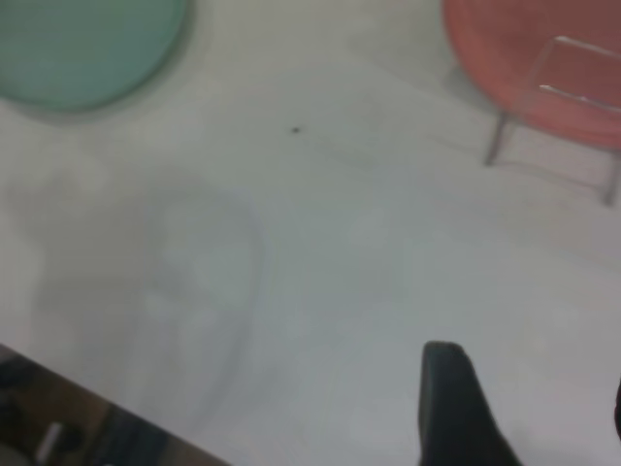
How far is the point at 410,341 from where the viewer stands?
1.294 feet

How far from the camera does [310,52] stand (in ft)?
1.583

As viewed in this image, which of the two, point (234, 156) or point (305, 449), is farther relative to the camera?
point (234, 156)

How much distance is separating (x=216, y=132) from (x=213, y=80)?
0.049 metres

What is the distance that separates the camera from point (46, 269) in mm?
453

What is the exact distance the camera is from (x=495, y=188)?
16.57 inches

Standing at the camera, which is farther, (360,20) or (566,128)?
(360,20)

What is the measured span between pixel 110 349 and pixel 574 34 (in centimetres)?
39.2

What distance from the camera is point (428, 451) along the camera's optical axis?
86mm

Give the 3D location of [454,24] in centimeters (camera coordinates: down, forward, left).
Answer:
(-14.9, 41.5, -10.4)

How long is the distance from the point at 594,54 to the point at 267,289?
0.277 metres

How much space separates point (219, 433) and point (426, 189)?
222mm

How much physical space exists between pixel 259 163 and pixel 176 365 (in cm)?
16.2

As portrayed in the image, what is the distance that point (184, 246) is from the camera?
442 mm

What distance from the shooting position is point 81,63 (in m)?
0.497

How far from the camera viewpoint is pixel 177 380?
1.345 feet

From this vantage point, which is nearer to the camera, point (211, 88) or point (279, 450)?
point (279, 450)

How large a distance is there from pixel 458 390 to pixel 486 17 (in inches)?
14.70

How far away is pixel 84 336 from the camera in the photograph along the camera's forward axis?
0.431m

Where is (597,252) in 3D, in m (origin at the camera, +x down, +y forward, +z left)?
(0.010, 0.396, -0.194)

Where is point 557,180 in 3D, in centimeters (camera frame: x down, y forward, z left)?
(-4.1, 41.6, -17.6)
